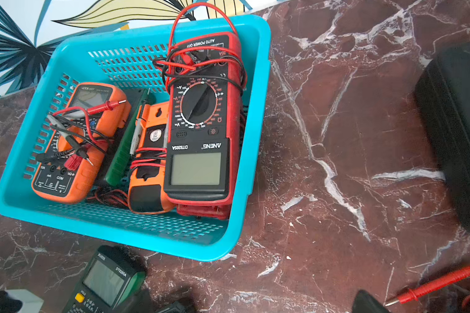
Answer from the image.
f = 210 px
Q: To hide the orange multimeter at 148,197, which half of the photo should you cover, the left or right?
A: left
Q: From the camera's view, which way, right or left, would the gripper need to slide to meet the orange multimeter at 148,197?
A: left
